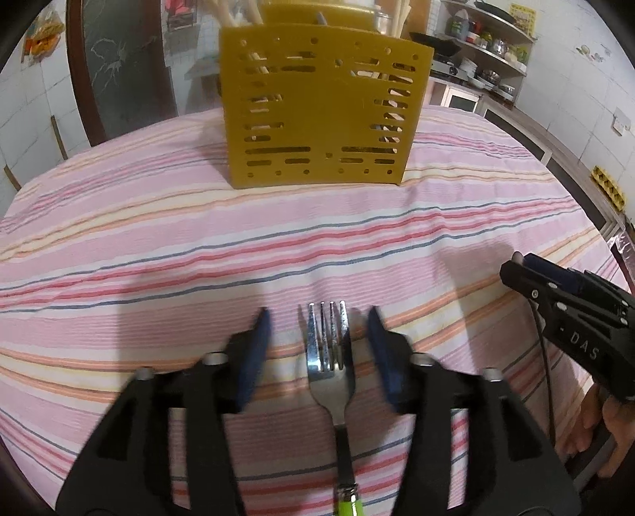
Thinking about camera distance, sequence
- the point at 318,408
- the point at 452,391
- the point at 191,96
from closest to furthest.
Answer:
the point at 452,391
the point at 318,408
the point at 191,96

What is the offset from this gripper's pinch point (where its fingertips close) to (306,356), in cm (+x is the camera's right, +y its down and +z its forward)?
(-0.5, 1.8, -1.4)

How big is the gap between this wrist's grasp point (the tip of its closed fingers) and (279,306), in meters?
0.022

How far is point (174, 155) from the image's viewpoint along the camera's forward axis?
218 mm

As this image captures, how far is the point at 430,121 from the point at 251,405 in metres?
0.421

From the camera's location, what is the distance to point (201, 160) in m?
0.213

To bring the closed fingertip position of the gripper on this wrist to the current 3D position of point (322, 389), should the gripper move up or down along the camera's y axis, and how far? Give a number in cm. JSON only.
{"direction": "down", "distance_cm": 3.2}

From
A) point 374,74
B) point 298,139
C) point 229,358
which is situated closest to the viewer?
point 229,358

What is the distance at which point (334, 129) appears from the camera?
167 mm

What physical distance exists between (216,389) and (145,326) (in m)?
0.086

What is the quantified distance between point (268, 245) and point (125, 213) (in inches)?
5.52

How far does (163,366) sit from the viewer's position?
0.104 metres

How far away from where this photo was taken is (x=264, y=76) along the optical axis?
0.127 m

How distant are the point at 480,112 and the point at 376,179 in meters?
1.472

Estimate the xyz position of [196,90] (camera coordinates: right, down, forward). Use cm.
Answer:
(-69.2, -93.3, 105.2)

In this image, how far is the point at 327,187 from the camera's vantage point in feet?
0.655

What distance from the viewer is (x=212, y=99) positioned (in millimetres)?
819

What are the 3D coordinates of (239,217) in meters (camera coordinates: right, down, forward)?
(-0.056, -0.026, 0.170)

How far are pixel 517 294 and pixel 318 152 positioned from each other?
0.197 m

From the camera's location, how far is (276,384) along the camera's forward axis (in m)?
0.107

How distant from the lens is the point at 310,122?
16.0 cm

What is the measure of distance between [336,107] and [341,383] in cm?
17.4

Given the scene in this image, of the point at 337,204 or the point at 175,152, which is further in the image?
the point at 175,152

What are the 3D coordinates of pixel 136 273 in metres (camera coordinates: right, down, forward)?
(-0.123, 0.014, 0.134)

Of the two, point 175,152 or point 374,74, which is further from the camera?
point 175,152

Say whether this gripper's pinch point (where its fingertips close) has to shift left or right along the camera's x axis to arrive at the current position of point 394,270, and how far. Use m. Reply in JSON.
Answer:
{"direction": "right", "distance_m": 0.050}

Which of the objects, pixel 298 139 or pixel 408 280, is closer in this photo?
pixel 408 280
